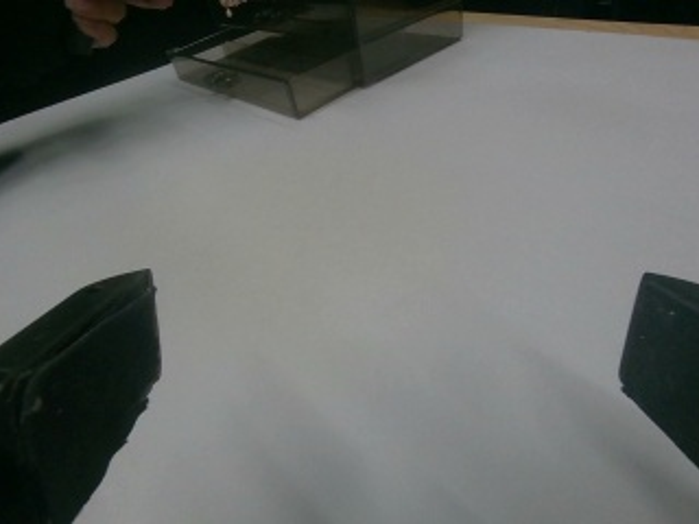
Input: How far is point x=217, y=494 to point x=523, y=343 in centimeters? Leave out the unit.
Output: 11.7
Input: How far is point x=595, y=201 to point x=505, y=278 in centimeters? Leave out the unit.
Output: 7.0
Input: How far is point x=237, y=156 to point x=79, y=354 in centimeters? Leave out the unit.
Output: 29.1
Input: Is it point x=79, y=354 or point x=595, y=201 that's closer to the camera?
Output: point x=79, y=354
